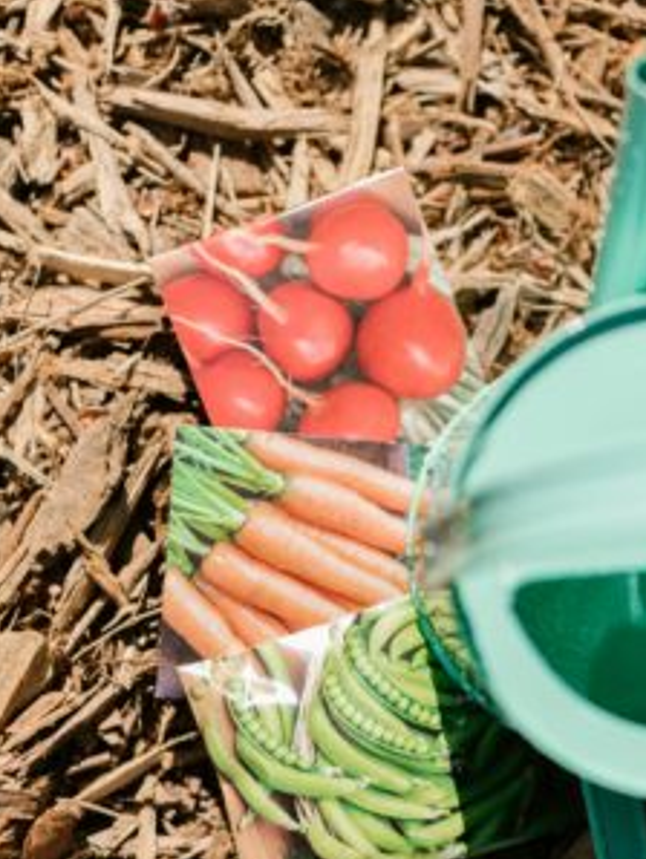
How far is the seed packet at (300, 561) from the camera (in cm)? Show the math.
Edge pixels: (176, 431), (175, 697)
Real size ≈ 8.0 cm
Size in pixels = √((176 − 175)² + (697 − 431)²) = 266 px
Focal length ≈ 2610 px
Depth = focal length × real size ÷ size in pixels = 2610 × 8.0 ÷ 266 = 78.5 cm
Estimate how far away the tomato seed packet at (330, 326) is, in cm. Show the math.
Edge pixels: (193, 384), (448, 287)
Real size ≈ 8.4 cm
Size in pixels = √((448 − 193)² + (384 − 287)²) = 273 px
Depth = focal length × real size ÷ size in pixels = 2610 × 8.4 ÷ 273 = 80.3 cm
